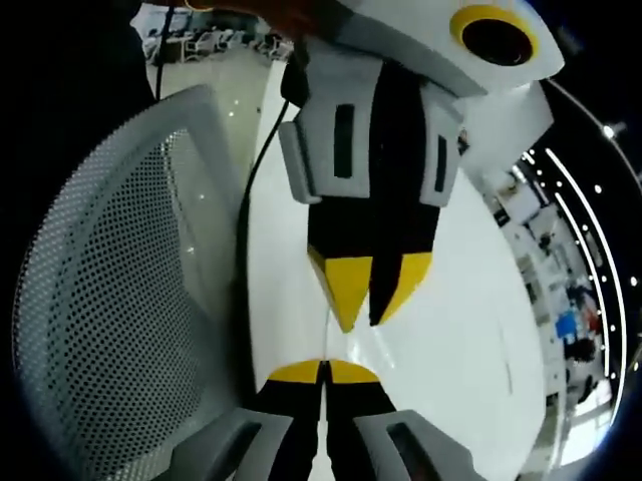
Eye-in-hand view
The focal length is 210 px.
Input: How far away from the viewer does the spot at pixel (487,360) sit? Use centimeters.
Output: 30.9 cm.
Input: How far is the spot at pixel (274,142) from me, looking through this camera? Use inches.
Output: 14.0 in.
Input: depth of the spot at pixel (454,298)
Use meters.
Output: 0.350 m.
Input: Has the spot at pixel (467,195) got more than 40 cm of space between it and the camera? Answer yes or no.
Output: Yes.
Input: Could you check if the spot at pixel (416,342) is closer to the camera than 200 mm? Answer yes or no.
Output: No.
